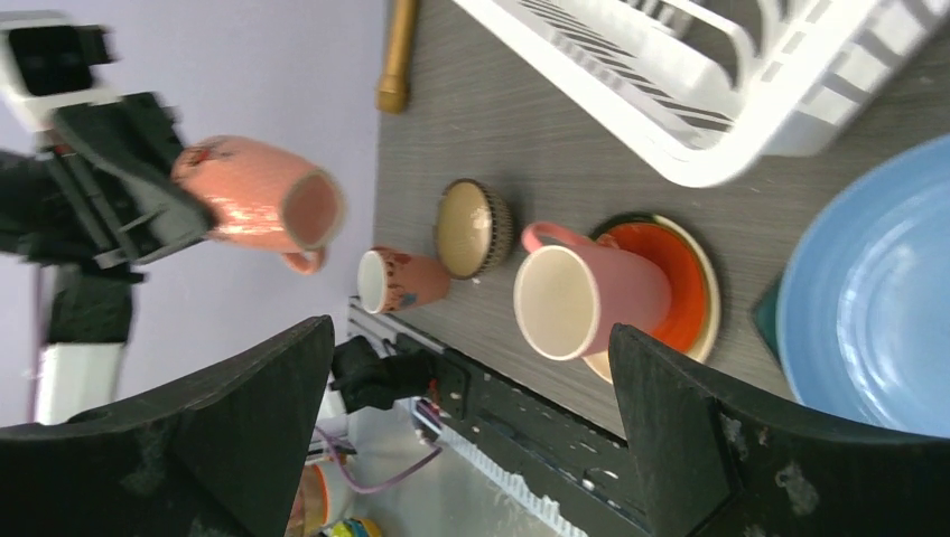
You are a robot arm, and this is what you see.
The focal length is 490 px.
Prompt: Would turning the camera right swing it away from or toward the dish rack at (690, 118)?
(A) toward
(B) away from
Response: (A)

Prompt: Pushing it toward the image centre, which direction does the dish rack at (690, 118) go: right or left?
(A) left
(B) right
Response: (A)

